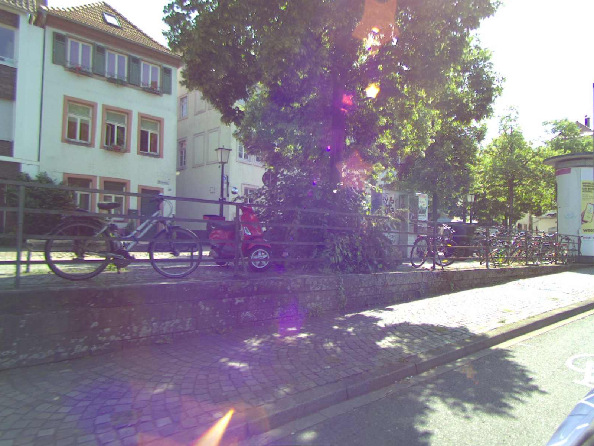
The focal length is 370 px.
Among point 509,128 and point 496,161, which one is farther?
point 509,128

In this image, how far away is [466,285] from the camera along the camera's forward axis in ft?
27.5

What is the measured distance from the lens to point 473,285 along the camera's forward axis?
858 cm

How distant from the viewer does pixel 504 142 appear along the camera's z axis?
23060 millimetres

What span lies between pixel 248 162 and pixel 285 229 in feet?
55.8

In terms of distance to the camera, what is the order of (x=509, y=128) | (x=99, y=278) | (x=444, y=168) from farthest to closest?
(x=509, y=128), (x=444, y=168), (x=99, y=278)

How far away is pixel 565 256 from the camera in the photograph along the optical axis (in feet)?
42.4

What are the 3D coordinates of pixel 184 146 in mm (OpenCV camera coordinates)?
(-7997, -5203, 26089)

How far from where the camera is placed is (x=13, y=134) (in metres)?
14.7

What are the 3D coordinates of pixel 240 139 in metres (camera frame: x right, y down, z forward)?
(-2.04, -2.90, 13.37)

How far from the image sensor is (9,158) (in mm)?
14510

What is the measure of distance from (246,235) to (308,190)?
1694mm

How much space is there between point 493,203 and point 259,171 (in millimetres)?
20010

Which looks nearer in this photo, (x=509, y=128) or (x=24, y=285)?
(x=24, y=285)

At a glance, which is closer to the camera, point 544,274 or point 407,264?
point 407,264

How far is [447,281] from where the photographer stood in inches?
314

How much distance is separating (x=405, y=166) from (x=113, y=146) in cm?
1464

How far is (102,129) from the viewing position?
55.2 ft

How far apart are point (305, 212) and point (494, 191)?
840 inches

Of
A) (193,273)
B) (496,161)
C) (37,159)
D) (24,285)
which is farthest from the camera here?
(496,161)

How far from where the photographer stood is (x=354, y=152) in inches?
573

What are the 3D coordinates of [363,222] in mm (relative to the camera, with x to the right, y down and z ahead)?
(1320, -1, 7323)

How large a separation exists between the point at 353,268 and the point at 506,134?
2185 cm
